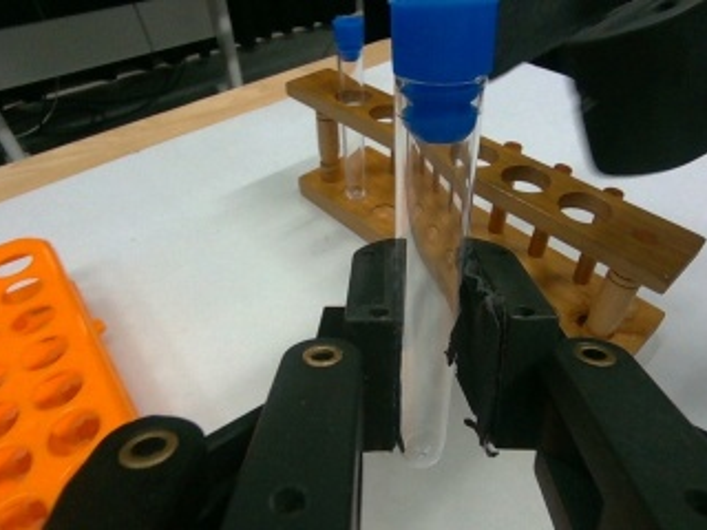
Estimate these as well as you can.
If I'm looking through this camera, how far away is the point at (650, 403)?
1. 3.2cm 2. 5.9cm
2.
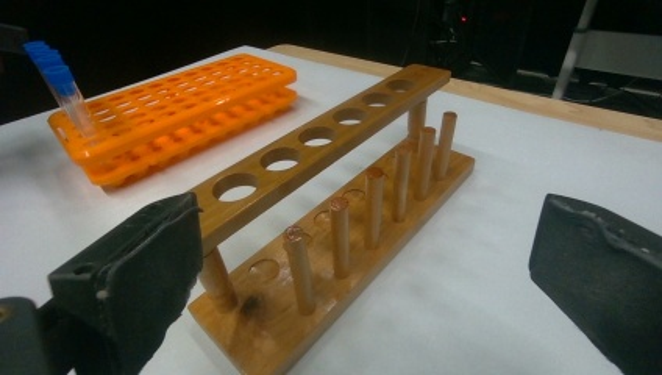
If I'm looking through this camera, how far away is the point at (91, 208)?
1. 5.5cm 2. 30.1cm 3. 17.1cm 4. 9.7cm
2.
